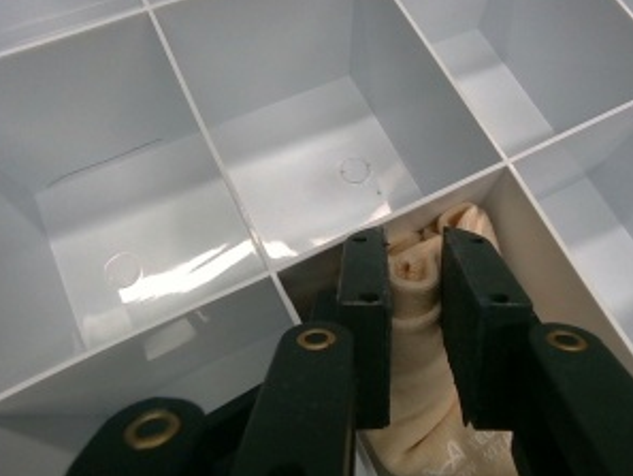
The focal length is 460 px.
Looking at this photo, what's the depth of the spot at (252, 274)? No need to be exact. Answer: 0.16 meters
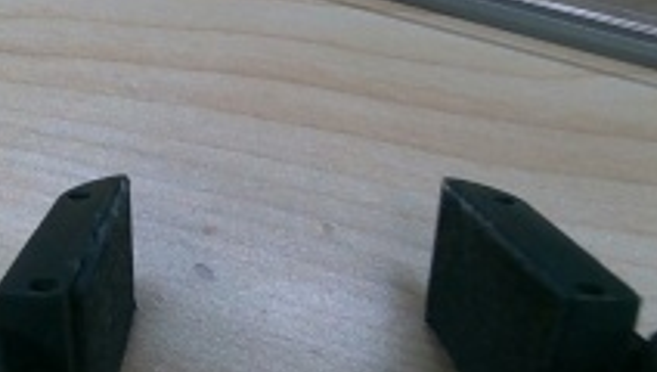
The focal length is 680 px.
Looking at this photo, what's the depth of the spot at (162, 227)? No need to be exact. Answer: 0.11 meters
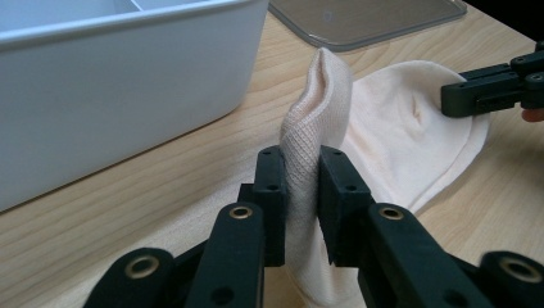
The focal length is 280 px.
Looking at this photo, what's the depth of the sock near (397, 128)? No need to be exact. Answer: 0.19 meters
